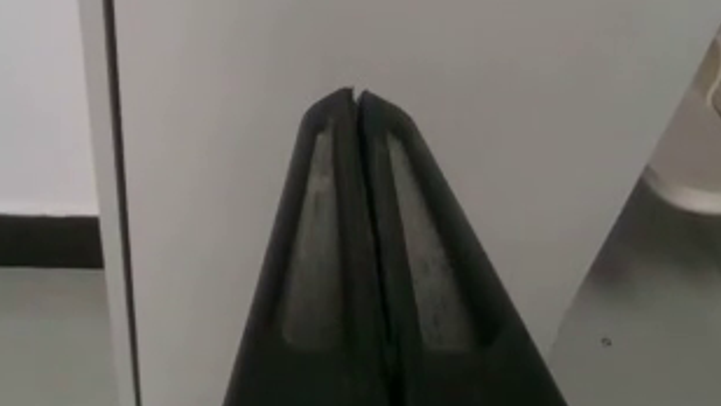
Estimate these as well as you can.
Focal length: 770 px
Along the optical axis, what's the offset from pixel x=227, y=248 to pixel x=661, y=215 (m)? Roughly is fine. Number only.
0.40
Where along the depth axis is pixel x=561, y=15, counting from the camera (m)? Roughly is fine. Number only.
0.31
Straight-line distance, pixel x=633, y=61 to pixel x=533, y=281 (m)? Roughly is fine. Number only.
0.15
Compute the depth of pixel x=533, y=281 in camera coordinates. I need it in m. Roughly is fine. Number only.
0.43
